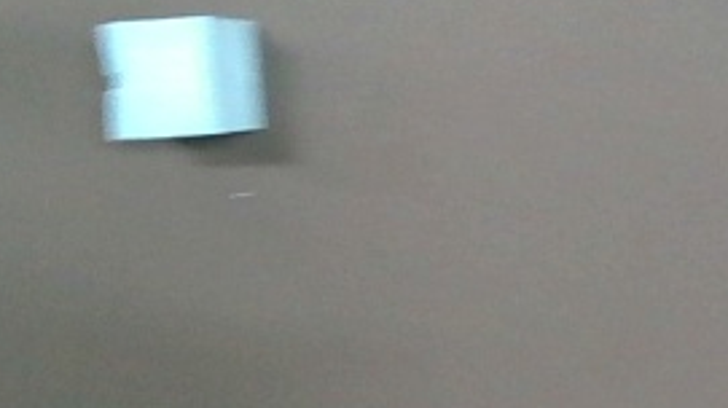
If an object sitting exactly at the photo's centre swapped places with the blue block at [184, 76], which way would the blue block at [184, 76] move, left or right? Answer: right
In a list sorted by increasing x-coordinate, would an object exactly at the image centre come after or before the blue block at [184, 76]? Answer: after
